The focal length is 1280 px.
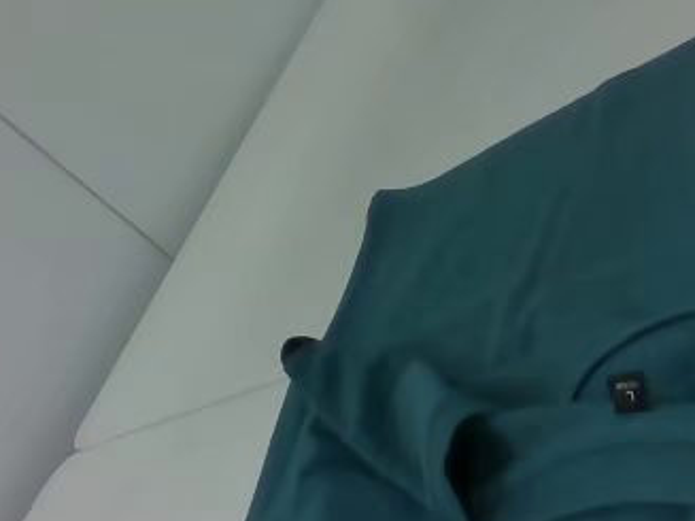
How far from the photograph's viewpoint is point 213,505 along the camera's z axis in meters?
0.750

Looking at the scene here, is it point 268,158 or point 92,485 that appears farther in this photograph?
point 268,158

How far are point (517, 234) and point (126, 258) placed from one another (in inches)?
21.67

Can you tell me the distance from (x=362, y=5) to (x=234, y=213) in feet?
0.839

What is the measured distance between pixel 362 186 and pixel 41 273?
0.333 metres

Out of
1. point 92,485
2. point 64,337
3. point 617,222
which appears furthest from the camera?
point 64,337

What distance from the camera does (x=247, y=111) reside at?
1.247m

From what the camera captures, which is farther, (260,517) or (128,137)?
(128,137)

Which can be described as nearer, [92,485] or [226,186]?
[92,485]

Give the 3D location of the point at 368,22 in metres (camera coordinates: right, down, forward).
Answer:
(0.019, -0.215, 1.158)

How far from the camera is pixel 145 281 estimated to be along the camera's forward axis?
1146 mm

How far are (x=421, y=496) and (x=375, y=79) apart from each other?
1.732ft

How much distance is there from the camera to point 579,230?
62.6 cm

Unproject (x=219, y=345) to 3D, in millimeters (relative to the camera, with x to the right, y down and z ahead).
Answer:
(-91, 61, 917)

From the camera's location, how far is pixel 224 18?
1.249 m

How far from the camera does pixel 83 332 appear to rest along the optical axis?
43.39 inches

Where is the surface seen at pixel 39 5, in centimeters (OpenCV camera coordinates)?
(-27.5, -22.8, 112.6)

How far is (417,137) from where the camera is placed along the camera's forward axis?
2.899 feet

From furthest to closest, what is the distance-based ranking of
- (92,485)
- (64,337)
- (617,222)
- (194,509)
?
(64,337) → (92,485) → (194,509) → (617,222)

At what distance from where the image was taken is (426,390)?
603 mm

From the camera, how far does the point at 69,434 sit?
3.531ft

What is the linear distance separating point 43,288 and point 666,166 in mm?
633

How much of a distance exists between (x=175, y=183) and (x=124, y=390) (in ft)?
0.786
